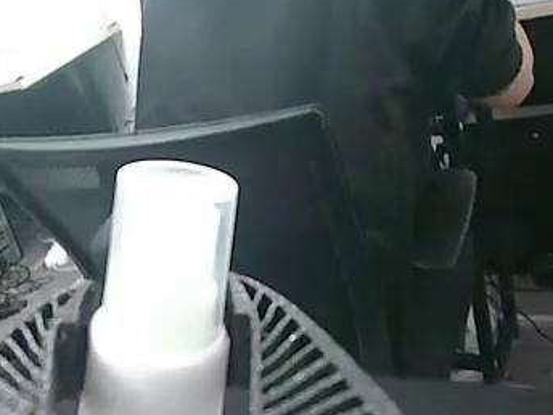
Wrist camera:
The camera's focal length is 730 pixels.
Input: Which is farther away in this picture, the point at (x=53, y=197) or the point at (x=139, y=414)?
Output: point at (x=53, y=197)
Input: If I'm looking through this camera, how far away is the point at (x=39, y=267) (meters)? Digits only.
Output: 2.26
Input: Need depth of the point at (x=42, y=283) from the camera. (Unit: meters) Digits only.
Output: 2.18
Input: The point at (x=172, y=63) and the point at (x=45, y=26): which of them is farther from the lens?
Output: point at (x=45, y=26)
